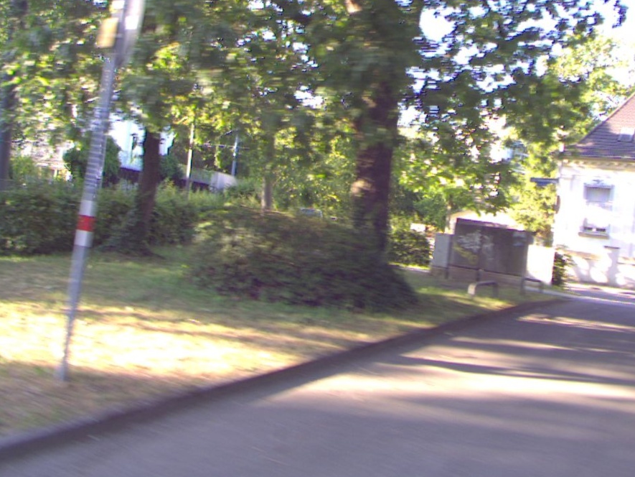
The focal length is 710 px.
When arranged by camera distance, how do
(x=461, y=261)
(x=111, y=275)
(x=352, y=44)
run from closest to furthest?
1. (x=352, y=44)
2. (x=111, y=275)
3. (x=461, y=261)

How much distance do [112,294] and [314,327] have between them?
2781 millimetres

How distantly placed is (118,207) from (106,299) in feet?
27.3

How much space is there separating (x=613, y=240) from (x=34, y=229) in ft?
82.2

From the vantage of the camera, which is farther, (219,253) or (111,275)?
(111,275)

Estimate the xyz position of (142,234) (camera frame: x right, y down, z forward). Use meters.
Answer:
(-3.37, -0.09, 13.81)

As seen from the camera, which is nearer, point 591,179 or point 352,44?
point 352,44

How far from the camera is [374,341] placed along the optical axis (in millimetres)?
7676

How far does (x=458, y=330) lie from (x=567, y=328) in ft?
8.89

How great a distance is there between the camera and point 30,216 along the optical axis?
504 inches

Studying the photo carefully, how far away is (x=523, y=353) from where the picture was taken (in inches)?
339

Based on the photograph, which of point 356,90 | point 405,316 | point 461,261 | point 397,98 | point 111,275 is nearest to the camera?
point 356,90

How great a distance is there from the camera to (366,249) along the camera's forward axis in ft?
33.0

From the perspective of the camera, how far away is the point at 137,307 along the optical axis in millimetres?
8102

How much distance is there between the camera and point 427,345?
27.7 ft

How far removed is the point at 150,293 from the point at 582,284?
22.0m

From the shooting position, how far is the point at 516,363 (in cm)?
802

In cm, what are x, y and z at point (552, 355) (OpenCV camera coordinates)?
(291, 139, 873)

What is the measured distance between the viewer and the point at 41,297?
331 inches

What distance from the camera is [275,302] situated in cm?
955

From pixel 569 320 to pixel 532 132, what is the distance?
5.54m

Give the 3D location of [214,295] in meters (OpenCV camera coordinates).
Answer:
(-1.39, 0.74, 9.70)

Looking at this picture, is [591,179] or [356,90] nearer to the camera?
[356,90]
